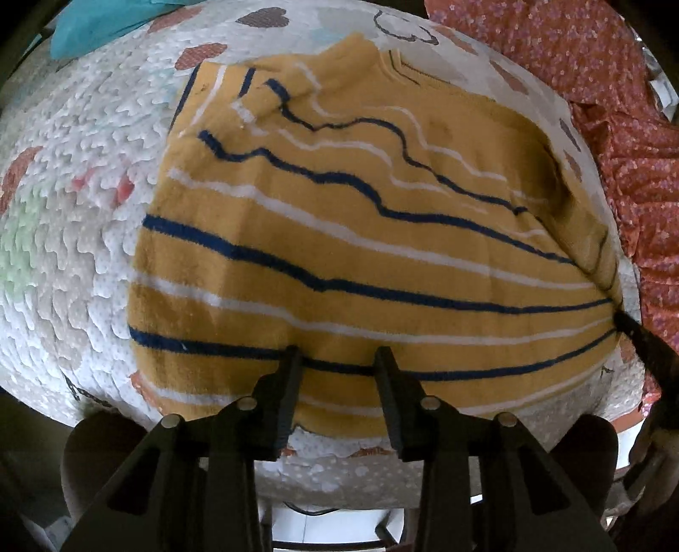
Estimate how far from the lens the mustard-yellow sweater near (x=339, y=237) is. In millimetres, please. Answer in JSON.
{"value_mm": 125}

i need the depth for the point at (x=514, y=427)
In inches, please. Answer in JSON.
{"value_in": 2.4}

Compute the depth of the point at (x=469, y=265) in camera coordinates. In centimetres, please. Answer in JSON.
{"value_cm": 13.9}

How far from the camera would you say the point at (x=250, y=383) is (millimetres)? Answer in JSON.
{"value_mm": 106}

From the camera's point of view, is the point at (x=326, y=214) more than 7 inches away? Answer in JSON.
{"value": false}

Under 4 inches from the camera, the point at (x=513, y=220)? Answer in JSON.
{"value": false}

